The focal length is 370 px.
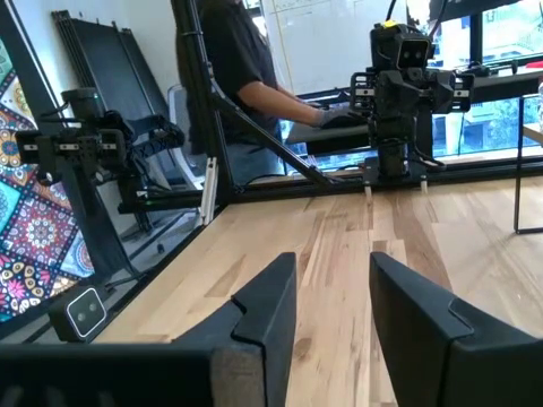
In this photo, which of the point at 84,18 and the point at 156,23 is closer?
the point at 84,18

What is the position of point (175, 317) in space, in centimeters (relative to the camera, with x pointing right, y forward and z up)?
(-11.3, 44.9, -13.6)

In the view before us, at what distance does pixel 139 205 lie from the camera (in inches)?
35.46

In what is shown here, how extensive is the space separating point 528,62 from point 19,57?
3846 mm

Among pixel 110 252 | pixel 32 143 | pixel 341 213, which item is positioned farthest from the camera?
pixel 110 252

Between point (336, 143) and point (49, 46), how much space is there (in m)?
2.699

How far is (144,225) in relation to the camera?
3.349m

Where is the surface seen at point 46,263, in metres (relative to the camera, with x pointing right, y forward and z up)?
(-1.265, 2.171, -0.342)

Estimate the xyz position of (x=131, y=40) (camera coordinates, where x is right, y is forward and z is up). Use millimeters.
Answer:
(-1345, 3652, 1584)

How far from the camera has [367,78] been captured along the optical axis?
20.65 inches

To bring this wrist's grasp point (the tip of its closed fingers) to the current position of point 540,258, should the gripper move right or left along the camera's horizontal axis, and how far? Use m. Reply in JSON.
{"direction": "right", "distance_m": 0.296}

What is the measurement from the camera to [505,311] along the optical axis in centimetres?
33.8

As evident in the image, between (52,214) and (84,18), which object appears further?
(84,18)

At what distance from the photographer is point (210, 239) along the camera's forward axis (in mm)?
658

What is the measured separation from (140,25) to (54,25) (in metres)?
0.914

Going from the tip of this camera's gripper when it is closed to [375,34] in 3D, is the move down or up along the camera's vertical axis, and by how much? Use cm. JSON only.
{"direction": "up", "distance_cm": 28.6}

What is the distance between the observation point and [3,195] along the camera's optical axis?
6.576 ft

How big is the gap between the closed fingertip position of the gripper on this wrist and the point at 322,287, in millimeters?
349

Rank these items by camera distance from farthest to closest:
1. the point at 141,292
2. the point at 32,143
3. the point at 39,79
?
the point at 39,79 > the point at 32,143 > the point at 141,292

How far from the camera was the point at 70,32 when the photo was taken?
295.7cm

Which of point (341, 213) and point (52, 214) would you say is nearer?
point (341, 213)

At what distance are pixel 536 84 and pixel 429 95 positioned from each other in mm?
681

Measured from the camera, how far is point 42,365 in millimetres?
36

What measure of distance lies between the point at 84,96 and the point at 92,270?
1.941 metres

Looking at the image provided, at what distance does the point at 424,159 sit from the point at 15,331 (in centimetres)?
219.0

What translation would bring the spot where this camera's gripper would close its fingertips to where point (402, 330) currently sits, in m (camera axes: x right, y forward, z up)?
(0.009, -0.030, -0.009)

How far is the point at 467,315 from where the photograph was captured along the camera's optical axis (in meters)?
0.064
